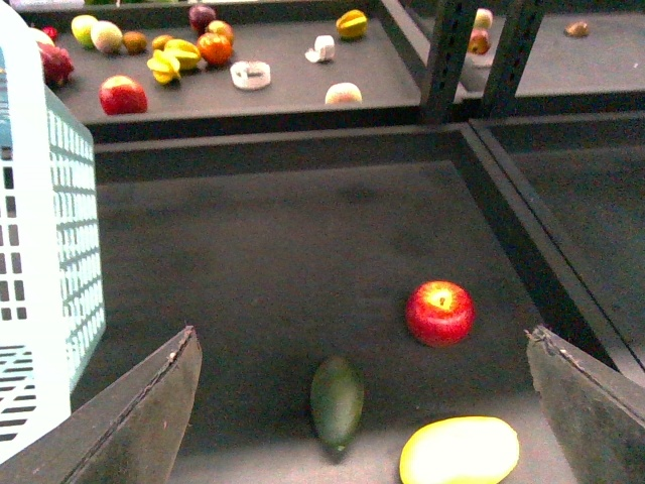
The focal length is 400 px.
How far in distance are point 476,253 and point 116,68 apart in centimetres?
101.9

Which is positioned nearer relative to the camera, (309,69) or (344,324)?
(344,324)

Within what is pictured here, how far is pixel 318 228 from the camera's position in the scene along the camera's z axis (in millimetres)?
649

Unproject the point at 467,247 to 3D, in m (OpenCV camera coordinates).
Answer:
(0.224, 0.001, 0.622)

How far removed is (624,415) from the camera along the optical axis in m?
0.070

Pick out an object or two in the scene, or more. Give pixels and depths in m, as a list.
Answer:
- dark worktop (283, 253): 0.613 m
- mango (461, 450): 0.378 m
- dark green fruit (338, 402): 0.408 m
- red apple (440, 314): 0.471 m

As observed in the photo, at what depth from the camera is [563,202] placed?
0.697m

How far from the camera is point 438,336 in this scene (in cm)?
47.4

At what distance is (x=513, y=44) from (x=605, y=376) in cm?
78.5

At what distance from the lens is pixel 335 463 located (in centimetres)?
40.7

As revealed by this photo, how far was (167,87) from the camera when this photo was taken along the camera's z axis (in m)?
0.981

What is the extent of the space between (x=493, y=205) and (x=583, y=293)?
8.22 inches

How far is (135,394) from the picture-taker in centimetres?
7.3

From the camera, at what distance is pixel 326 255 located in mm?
609

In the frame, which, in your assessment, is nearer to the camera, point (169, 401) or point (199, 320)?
point (169, 401)

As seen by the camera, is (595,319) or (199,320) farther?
(199,320)

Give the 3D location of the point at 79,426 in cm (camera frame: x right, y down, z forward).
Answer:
(-4.1, 3.0, 6.6)

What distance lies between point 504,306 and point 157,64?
0.947 metres
